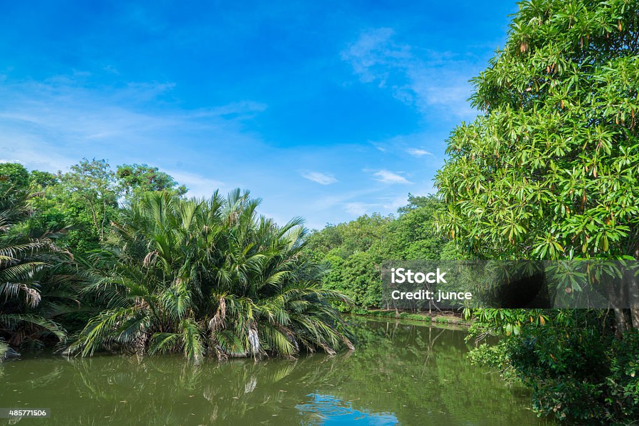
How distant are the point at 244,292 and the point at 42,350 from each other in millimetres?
5624

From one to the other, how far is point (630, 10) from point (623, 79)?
3.79ft

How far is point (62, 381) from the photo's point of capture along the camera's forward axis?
8453mm

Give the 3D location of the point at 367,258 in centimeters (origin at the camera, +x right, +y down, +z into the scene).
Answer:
(306, 290, 2720)

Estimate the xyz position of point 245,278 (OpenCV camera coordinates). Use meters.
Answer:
(-1.94, 1.71, 11.30)

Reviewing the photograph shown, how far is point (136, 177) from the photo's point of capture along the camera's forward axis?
105ft

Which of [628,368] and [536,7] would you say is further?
[536,7]

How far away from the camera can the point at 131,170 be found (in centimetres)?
3275

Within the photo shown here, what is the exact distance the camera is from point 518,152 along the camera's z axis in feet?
16.8

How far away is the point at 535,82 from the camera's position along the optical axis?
19.1 feet

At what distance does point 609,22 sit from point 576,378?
449 centimetres

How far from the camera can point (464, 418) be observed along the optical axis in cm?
665

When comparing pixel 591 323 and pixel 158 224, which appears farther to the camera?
pixel 158 224

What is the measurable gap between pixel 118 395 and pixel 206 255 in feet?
14.4

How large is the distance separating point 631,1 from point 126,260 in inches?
481

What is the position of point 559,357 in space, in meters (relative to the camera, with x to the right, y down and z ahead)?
(3.00, 1.81, 5.39)

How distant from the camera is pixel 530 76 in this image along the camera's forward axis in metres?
5.75

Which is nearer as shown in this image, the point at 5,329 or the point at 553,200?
the point at 553,200

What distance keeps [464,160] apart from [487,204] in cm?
85

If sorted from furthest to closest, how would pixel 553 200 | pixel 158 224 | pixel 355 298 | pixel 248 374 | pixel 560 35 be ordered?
pixel 355 298 → pixel 158 224 → pixel 248 374 → pixel 560 35 → pixel 553 200

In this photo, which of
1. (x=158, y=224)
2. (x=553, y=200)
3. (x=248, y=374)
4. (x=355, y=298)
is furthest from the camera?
(x=355, y=298)

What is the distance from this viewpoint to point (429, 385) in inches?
354

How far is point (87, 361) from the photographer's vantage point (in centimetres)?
1042
